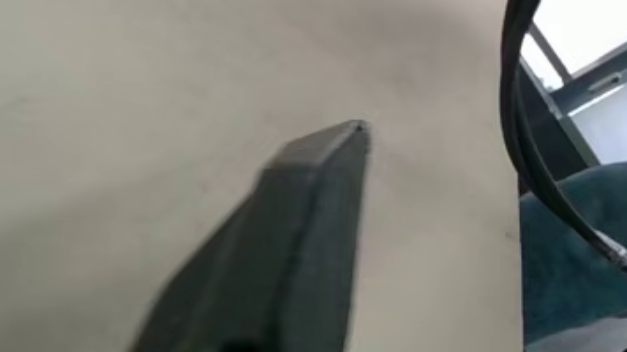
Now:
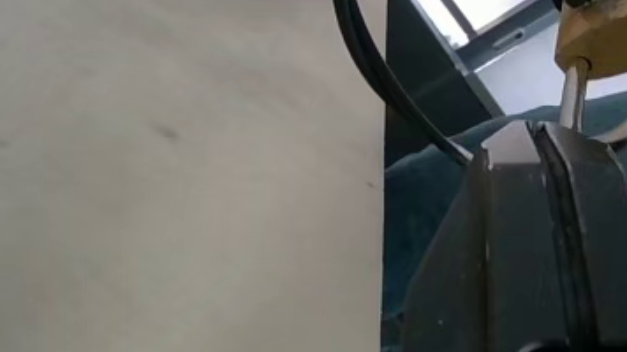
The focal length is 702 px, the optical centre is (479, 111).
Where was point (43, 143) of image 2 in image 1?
[233, 184]
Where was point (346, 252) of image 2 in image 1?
[488, 301]
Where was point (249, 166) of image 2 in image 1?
[402, 211]
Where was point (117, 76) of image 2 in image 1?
[290, 120]
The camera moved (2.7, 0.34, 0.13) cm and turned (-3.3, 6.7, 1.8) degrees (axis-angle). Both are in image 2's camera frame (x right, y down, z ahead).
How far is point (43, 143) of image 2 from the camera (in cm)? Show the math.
In image 1: (233, 184)
Lens distortion: too large to triangulate
Depth by eye ≈ 18.8 cm
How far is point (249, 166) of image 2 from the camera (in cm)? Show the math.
In image 1: (402, 211)
Lens distortion: small
Corrected for the turn = (402, 211) rotated by (3.3, -6.7, -1.8) degrees = (321, 175)
Shift in x = 321 − 249 = 72 px
Pixels from centre = 321 − 479 = -158 px
Depth = (focal length × move right − pixels from centre × move ahead) / shift = (702 × 2.7 − (-158) × 0.13) / 72 = (1895.4 − (-20.54)) / 72 = 1915.94 / 72 = 26.6 cm
